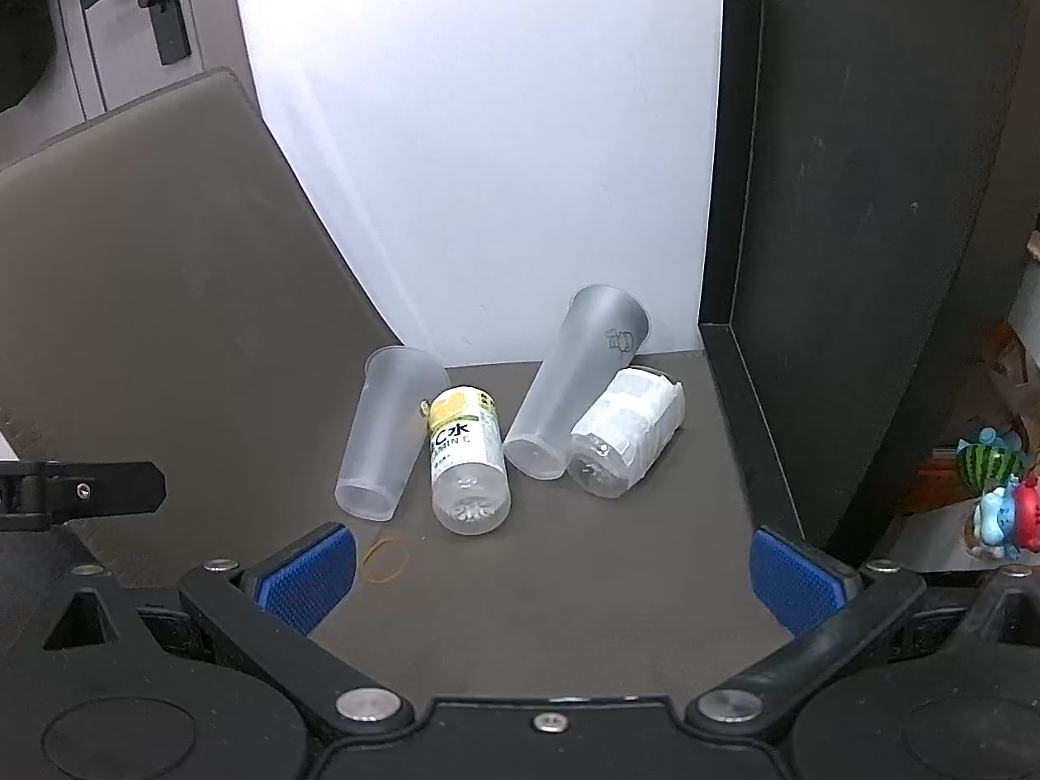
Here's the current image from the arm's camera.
> From this photo, how wide is the white-labelled bottle near <627, 434>? No need to be exact.
That'd be about 7cm.
> From this photo, how wide is the yellow-labelled vitamin bottle near <465, 459>? No need to be exact.
That'd be about 6cm.
> longest dimension the white-labelled bottle near <627, 434>
No need to be exact.
around 11cm
> Which is the more distant of the white-labelled bottle near <627, 434> and the black tray near <881, 182>?
the white-labelled bottle
